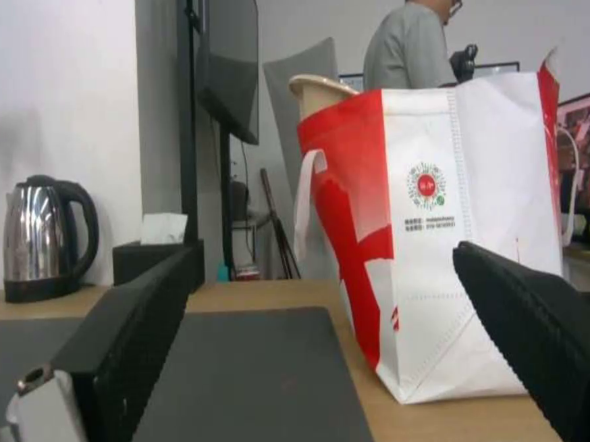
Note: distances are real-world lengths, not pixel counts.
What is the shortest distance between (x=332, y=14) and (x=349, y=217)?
2.773 metres

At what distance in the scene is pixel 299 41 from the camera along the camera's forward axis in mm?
2823

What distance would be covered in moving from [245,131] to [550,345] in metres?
1.427

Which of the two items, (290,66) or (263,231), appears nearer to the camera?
(290,66)

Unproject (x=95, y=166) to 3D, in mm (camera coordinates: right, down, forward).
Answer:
(-573, -119, 906)

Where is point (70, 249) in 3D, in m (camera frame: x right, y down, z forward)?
(-0.606, 0.058, 0.847)

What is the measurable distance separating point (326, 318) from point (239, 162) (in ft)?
7.644

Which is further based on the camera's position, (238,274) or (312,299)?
(238,274)

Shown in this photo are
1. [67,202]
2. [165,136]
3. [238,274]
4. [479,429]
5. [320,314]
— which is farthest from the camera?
[238,274]

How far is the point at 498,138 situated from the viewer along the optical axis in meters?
0.366

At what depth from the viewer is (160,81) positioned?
1.023 metres

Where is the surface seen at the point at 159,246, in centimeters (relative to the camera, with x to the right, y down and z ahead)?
(-35.4, 5.1, 82.6)

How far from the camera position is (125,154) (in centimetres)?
90.7

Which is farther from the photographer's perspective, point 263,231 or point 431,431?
point 263,231

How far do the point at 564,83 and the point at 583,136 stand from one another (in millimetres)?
2042

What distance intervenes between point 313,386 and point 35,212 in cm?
78.0

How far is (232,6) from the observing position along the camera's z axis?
1161 mm

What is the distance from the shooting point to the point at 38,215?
2.565 ft

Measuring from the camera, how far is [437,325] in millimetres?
373

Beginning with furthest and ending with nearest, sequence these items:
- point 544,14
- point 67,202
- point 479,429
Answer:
point 544,14
point 67,202
point 479,429

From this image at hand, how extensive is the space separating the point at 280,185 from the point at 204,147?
67.67 inches

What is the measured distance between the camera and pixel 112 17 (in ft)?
2.865

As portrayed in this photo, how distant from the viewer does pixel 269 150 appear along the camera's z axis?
3.036 meters
